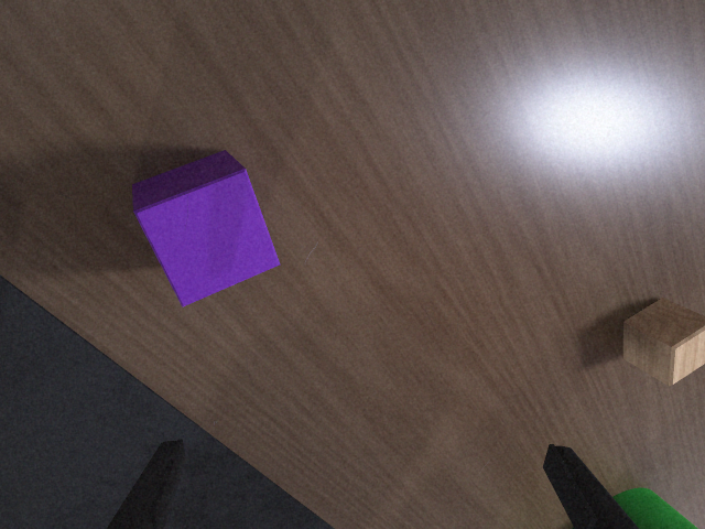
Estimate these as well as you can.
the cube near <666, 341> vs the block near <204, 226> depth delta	12 cm.
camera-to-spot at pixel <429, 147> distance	16 cm.
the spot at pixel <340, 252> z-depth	16 cm.
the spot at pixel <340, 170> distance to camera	15 cm.
